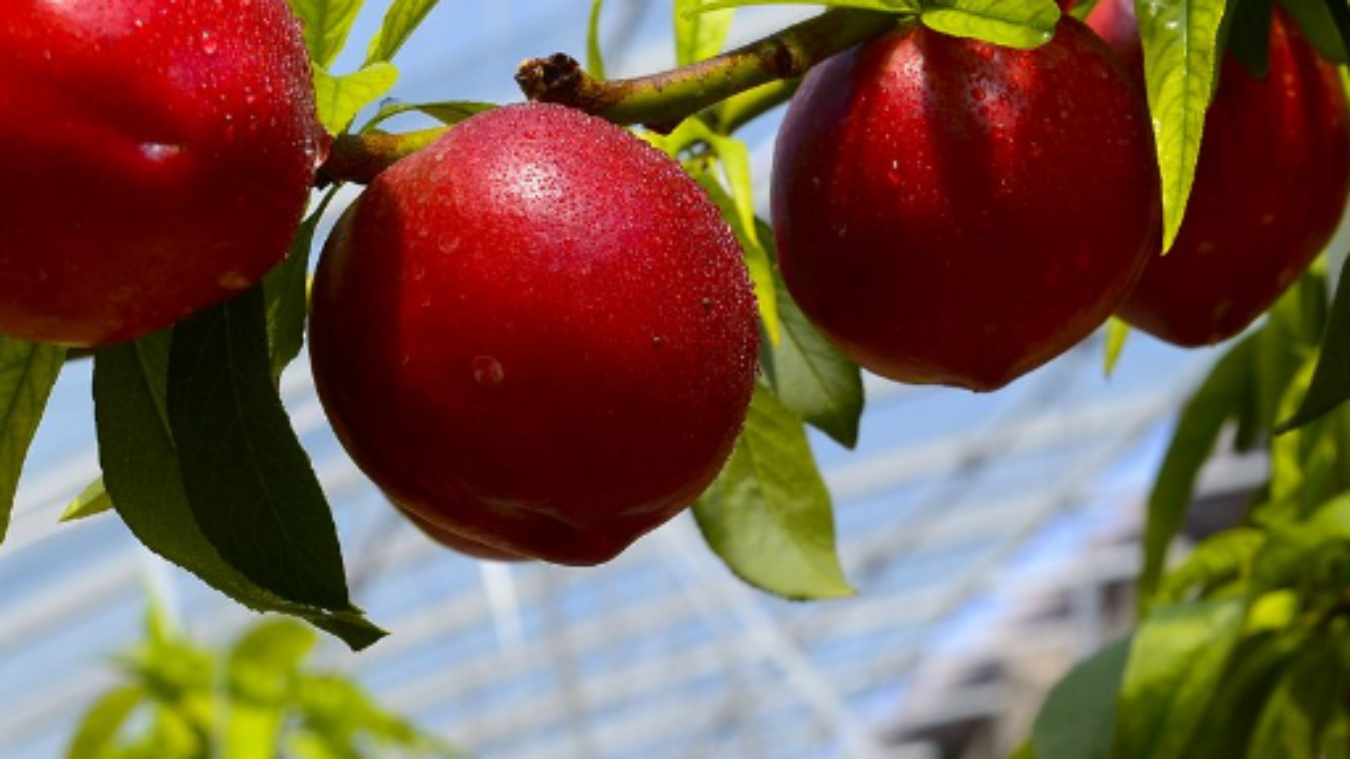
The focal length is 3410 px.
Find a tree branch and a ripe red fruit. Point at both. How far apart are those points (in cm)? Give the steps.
Tree branch: pixel (700, 77), depth ≈ 50.3 cm
Ripe red fruit: pixel (85, 104), depth ≈ 44.6 cm
Offset in the image plane ≈ 8.2 cm
Depth offset = 50.3 - 44.6 = 5.7 cm
Total distance = √(offset in the image plane² + depth offset²) = √(8.2² + 5.7²) = 10.0 cm
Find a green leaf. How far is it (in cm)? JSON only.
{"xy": [1179, 46], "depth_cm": 50.6}
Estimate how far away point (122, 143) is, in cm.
44.7
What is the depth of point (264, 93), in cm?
46.0
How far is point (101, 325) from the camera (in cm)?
45.6
